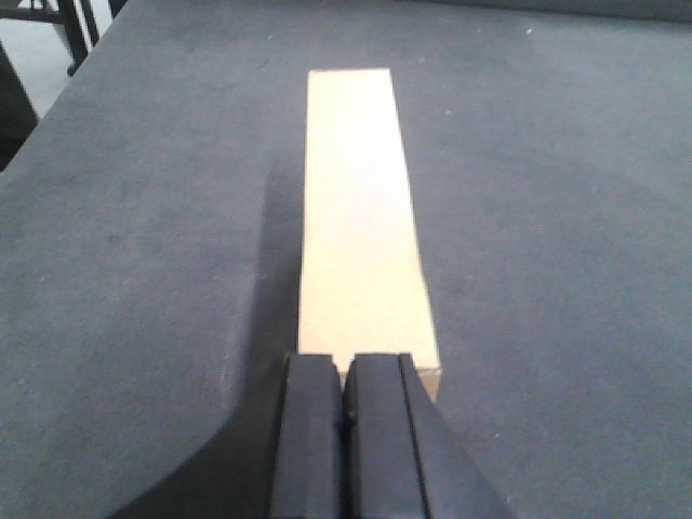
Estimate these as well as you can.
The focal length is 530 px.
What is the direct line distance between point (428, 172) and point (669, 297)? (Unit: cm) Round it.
23 centimetres

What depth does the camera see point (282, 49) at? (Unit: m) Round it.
0.69 metres

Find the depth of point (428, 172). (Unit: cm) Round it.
54 centimetres

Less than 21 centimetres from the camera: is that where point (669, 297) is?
nope

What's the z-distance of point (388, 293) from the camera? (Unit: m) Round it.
0.23 metres

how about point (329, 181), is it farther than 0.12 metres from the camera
yep

